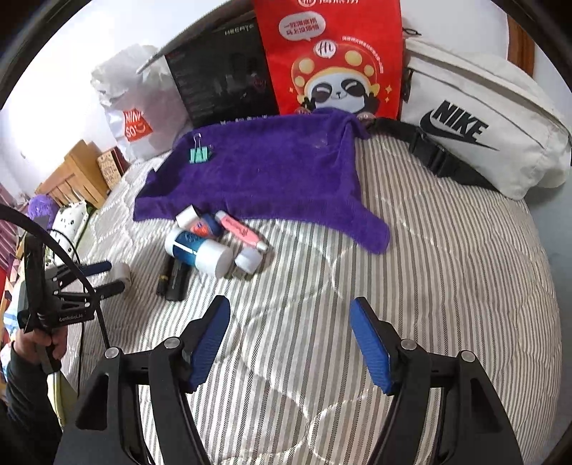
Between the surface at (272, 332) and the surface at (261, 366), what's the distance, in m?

About 0.034 m.

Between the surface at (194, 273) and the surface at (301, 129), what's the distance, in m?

About 0.289 m.

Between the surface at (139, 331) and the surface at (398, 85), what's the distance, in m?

About 0.529 m.

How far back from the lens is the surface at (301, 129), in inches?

About 13.7 in.

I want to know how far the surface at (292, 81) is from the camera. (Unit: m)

About 0.307 m.

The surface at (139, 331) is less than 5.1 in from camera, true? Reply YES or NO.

NO.

